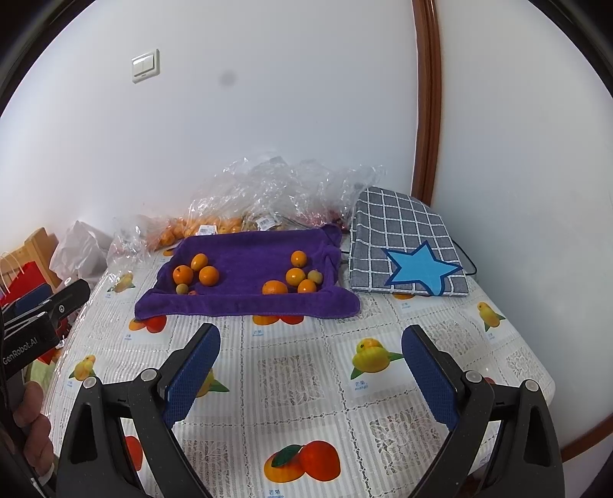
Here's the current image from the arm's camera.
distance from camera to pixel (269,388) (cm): 26.8
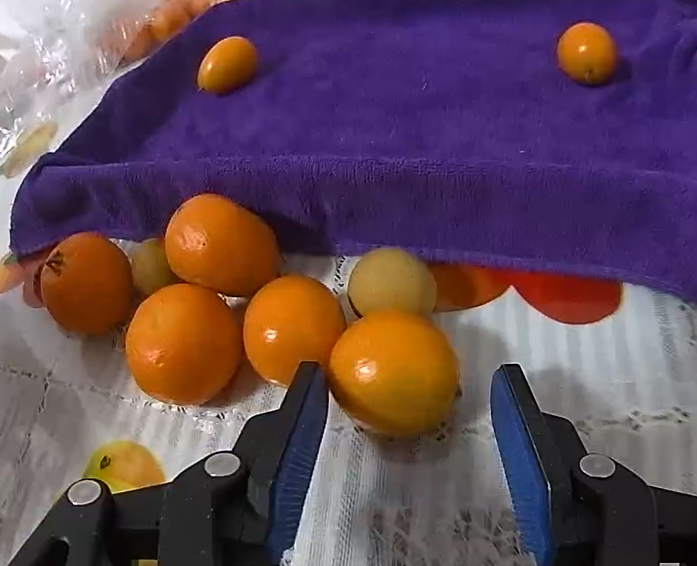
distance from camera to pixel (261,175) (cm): 16.2
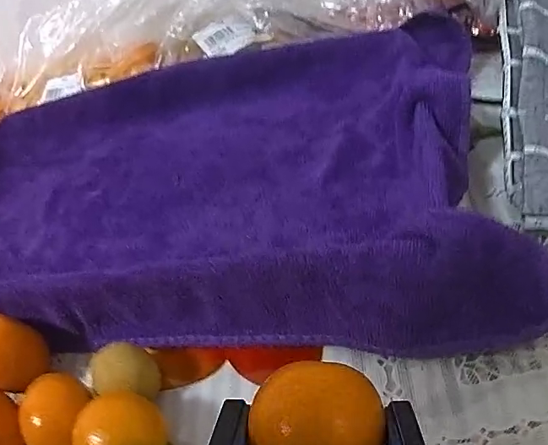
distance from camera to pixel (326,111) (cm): 31.6
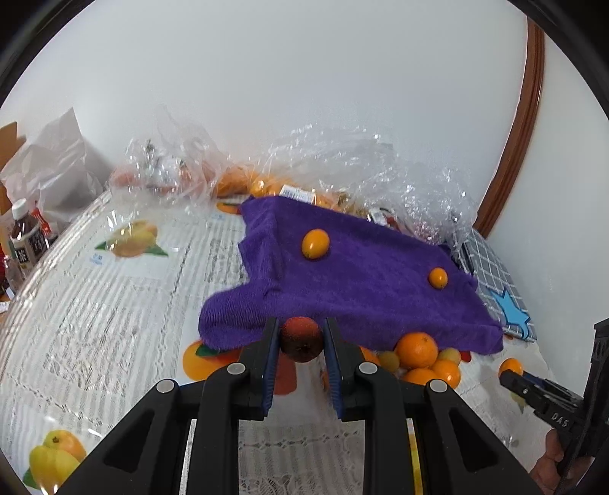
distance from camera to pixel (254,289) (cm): 16.6
